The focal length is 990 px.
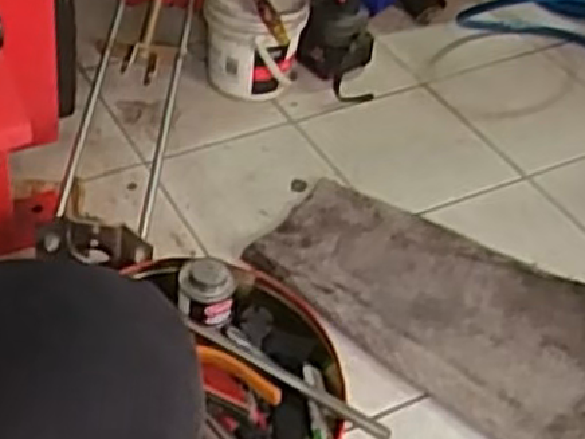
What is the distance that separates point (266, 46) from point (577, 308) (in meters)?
0.45

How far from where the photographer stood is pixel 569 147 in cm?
123.9

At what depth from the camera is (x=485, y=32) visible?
55.13 inches

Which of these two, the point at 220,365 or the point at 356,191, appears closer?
the point at 220,365

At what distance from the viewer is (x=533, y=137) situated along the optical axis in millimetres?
1250

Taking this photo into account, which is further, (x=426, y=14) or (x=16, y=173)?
(x=426, y=14)

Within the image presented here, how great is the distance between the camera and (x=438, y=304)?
1.01 m

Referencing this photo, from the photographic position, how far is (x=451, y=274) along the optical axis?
1.04m

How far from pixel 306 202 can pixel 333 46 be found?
0.24 meters

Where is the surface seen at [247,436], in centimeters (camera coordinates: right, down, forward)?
(-3.7, 17.5, 82.0)

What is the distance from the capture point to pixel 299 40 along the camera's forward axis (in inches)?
48.69

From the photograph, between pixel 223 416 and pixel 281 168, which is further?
pixel 281 168

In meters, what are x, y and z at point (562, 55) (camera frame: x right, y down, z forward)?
(0.368, -0.225, 1.387)

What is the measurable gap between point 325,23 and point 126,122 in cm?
27.9

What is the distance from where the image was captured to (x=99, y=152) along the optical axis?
1.11 metres

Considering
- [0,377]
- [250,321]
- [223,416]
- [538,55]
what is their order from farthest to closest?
[538,55]
[250,321]
[223,416]
[0,377]

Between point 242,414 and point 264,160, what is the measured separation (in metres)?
0.41

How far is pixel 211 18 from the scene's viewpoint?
1.15m

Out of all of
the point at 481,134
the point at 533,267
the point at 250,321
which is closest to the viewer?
the point at 250,321

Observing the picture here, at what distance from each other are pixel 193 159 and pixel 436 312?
0.32 m

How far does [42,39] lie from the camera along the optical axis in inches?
51.12

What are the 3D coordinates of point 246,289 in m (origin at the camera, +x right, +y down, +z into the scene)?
(-0.044, 0.065, 0.944)

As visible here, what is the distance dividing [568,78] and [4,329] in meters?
1.14
